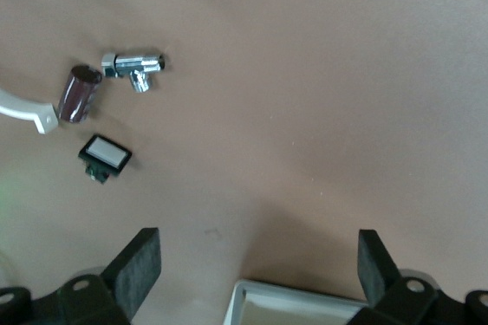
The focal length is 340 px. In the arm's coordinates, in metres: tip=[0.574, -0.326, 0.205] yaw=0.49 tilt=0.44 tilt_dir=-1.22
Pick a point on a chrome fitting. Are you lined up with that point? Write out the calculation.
Chrome fitting: at (133, 65)
Where the gripper would land: (281, 78)
Gap right in the image ≈ -0.147 m
Gap up in the image ≈ 0.020 m
Image right, in the arm's axes = (cos(yaw), sin(yaw)) = (cos(0.49), sin(0.49)) = (0.882, 0.471)
Image up, in the arm's axes = (-sin(yaw), cos(yaw)) = (-0.471, 0.882)
Move = gap right × image right + gap up × image up = -0.147 × (0.882, 0.471) + 0.020 × (-0.471, 0.882) = (-0.139, -0.052) m
Goal = tip + move = (0.574, -0.326) + (-0.139, -0.052) = (0.435, -0.378) m
Distance to move = √((-0.139)² + (-0.052)²) = 0.148 m
Lined up (within 0.02 m)? 0.148 ≥ 0.02, so no
